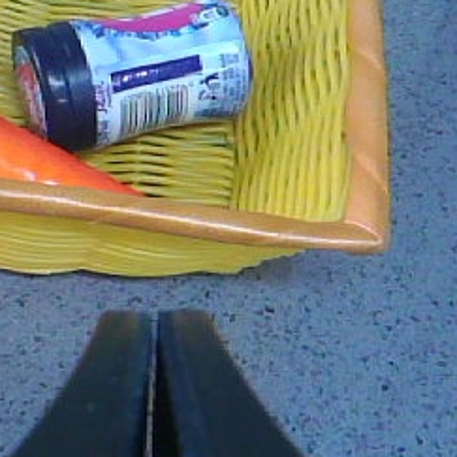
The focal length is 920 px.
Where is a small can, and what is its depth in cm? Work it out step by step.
Pixel: (102, 81)
Opposite edges: (23, 95), (246, 51)
Span in pixels = √((246 − 23)² + (95 − 51)²) = 227 px
Actual span ≈ 8.3 cm
Distance from the camera = focal length × actual span / span in pixels = 920 × 8.3 / 227 = 33.6 cm
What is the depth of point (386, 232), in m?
0.257
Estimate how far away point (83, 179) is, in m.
0.309
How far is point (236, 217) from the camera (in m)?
0.253
